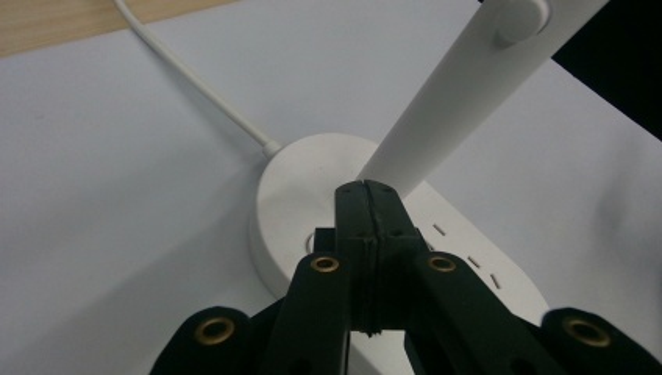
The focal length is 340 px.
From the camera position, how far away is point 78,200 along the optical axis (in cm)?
15.8

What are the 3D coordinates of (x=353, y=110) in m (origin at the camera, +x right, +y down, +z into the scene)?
(0.017, -0.058, 0.252)

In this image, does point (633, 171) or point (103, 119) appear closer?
point (103, 119)

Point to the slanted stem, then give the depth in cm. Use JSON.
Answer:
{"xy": [445, 100], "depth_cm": 10.0}

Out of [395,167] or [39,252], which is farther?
[39,252]

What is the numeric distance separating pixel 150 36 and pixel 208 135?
82mm

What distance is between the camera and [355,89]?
0.265 m

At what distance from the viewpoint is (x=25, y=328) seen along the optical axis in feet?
0.424

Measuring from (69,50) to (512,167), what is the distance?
321 mm

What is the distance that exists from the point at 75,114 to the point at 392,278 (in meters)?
0.191

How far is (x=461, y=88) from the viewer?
3.72 inches

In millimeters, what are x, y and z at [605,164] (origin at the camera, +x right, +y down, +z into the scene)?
(269, -23, 330)

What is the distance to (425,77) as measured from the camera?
305mm

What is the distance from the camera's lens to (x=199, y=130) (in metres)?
0.199

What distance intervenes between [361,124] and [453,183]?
0.262 ft

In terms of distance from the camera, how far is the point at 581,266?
0.812ft

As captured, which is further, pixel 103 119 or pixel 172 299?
pixel 103 119

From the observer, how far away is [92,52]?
203 millimetres
